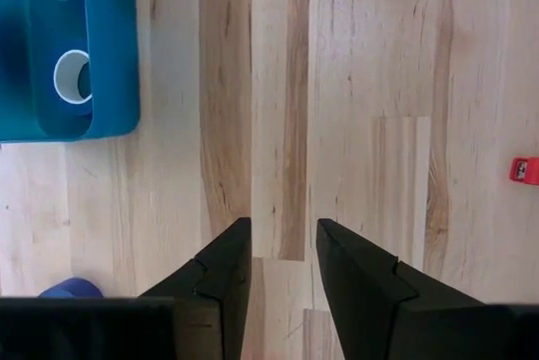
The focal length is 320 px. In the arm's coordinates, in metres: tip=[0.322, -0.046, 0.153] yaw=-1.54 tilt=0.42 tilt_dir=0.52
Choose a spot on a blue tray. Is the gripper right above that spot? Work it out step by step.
Blue tray: pixel (115, 100)
Spot straight below the gripper: (309, 210)
Offset right in the picture ≈ -0.140 m
Offset up in the picture ≈ 0.084 m
Picture right, in the arm's axes = (cos(yaw), sin(yaw)) = (cos(-1.54), sin(-1.54)) = (0.031, -1.000)
Picture up, in the arm's axes = (-sin(yaw), cos(yaw)) = (1.000, 0.031)
Move = offset right * picture right + offset up * picture up = -0.140 * (0.031, -1.000) + 0.084 * (1.000, 0.031) = (0.080, 0.143) m
Goal = tip + move = (0.322, -0.046) + (0.080, 0.143) = (0.402, 0.097) m
Distance to move = sqrt(0.080^2 + 0.143^2) = 0.164 m
Lined up (within 0.02 m)? 0.164 >= 0.02, so no
